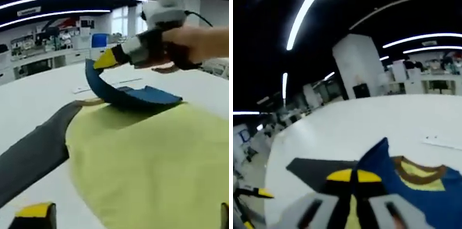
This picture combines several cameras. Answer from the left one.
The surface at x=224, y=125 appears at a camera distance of 32.3 cm.
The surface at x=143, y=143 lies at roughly 28.4 cm from the camera.
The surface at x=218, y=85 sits 61.1 cm from the camera.
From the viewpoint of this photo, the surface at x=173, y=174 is 21.4 cm away.
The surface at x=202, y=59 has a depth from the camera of 24.2 cm.
